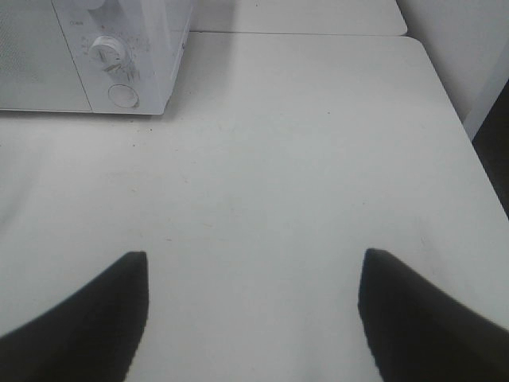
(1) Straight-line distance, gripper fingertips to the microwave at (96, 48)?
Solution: around 39.9 centimetres
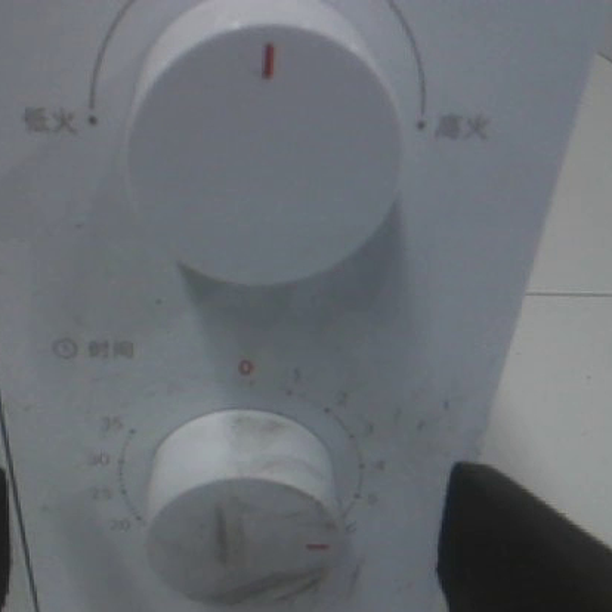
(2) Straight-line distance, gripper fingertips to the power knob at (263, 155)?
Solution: around 5.8 centimetres
